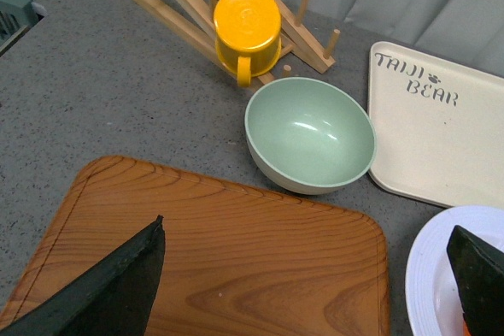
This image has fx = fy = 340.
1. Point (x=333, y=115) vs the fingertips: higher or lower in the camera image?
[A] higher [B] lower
[A] higher
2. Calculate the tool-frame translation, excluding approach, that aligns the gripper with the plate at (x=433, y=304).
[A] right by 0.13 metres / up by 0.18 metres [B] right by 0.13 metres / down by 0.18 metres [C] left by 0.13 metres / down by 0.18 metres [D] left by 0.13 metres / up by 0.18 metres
[B] right by 0.13 metres / down by 0.18 metres
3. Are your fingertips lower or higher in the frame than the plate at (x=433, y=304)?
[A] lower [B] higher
[B] higher
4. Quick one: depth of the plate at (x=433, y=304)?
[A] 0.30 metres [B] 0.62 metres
[A] 0.30 metres
